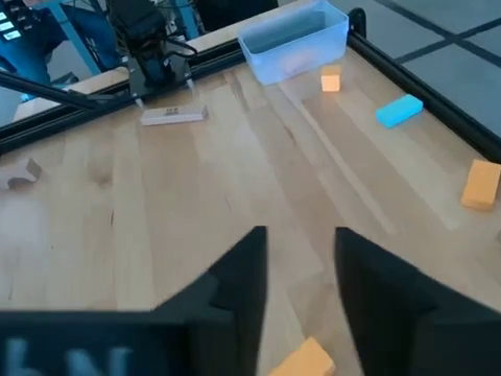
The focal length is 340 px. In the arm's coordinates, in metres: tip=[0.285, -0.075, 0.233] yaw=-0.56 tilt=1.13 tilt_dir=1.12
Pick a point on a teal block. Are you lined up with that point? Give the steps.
Teal block: pixel (405, 108)
Where the gripper would land, going straight down: below the picture
Gap right in the picture ≈ 0.146 m
Gap up in the picture ≈ 0.358 m
Picture right, in the arm's axes = (cos(yaw), sin(yaw)) = (cos(-0.56), sin(-0.56)) = (0.847, -0.531)
Picture up, in the arm's axes = (-sin(yaw), cos(yaw)) = (0.531, 0.847)
Move = gap right × picture right + gap up × picture up = 0.146 × (0.847, -0.531) + 0.358 × (0.531, 0.847) = (0.314, 0.226) m
Target = tip + move = (0.285, -0.075) + (0.314, 0.226) = (0.599, 0.151) m
Distance to move = √(0.314² + 0.226²) = 0.387 m
Lined up (within 0.02 m)? 0.387 ≥ 0.02, so no
